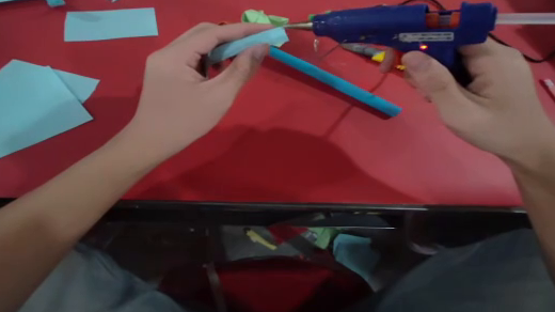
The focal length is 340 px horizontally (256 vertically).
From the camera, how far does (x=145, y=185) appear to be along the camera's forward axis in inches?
12.00

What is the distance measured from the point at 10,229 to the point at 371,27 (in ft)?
0.878

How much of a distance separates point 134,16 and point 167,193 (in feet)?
0.982

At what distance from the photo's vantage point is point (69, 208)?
0.227 meters

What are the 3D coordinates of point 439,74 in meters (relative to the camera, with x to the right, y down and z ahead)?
(0.100, -0.066, 0.201)

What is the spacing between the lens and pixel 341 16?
7.53 inches

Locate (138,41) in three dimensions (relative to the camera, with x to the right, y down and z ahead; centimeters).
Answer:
(-16.9, -18.1, 37.3)

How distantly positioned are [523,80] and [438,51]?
0.183 feet

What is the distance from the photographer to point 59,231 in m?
0.230

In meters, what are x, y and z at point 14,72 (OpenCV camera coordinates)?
(-0.283, -0.117, 0.335)

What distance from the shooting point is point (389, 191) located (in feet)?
1.127

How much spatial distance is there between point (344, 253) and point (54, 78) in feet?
3.081

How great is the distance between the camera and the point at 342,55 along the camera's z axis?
1.290 feet

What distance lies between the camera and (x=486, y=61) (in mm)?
197

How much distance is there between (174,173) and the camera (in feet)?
1.032

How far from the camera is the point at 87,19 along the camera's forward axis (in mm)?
376
